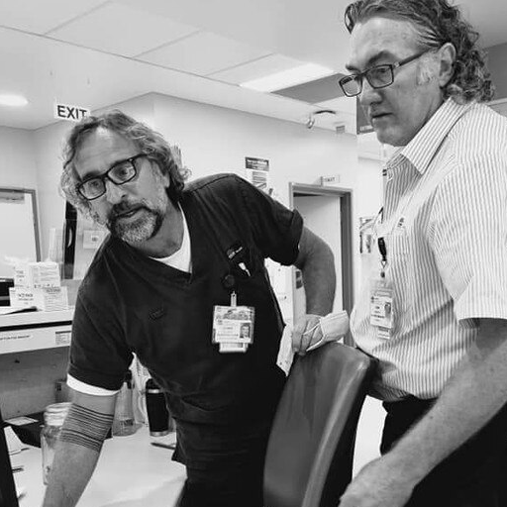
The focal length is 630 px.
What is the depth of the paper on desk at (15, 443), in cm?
215.0
